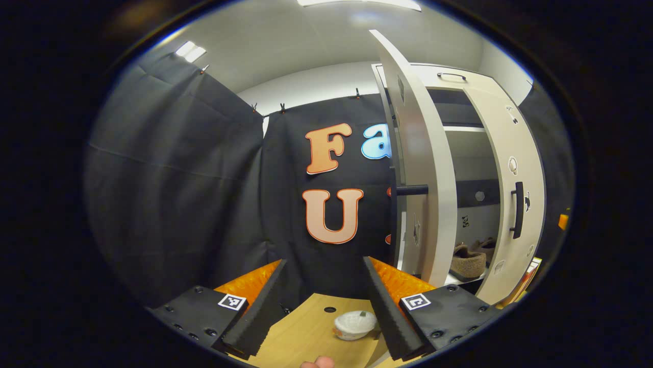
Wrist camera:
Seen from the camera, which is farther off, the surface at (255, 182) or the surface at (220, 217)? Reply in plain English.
The surface at (255, 182) is the farther one.

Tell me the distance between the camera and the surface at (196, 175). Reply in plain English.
Approximately 57.2 cm.

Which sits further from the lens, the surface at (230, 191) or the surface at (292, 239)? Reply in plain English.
It would be the surface at (292, 239).

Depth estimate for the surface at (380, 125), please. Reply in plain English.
97.2 cm, roughly.

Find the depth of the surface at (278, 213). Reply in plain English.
Maybe 104.1 cm.

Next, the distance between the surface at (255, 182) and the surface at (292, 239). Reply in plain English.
It comes to 51.1 cm.

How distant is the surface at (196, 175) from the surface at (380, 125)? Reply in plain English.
110.4 cm or so.

